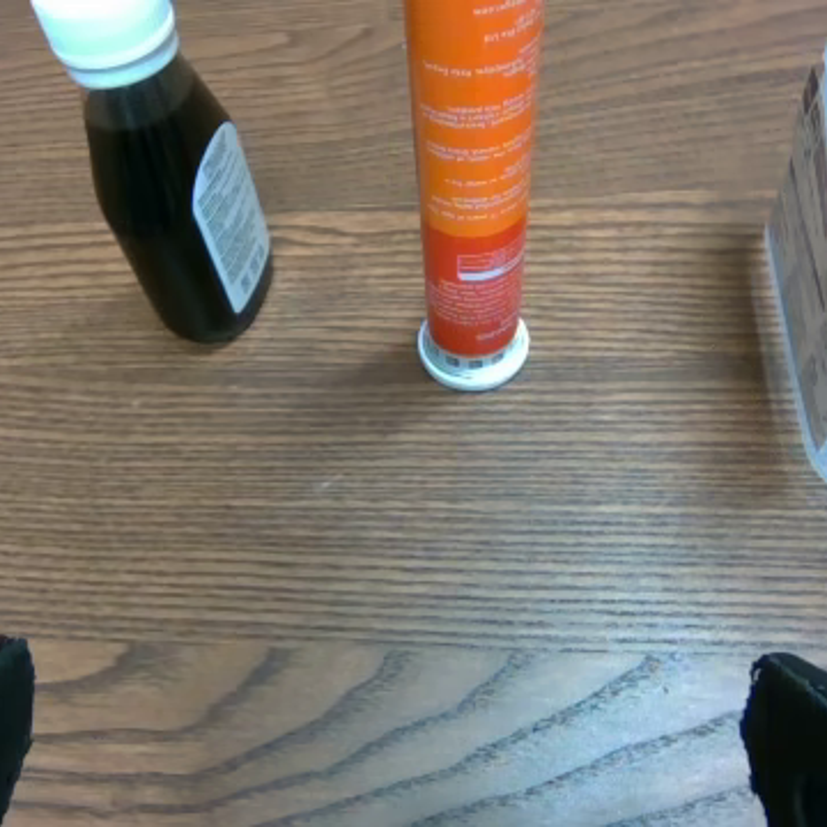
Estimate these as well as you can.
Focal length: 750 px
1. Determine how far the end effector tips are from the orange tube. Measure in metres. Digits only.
0.113
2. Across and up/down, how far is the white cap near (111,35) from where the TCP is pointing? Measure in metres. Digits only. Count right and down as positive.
-0.062, -0.076
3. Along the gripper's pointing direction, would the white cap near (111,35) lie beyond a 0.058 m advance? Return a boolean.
true
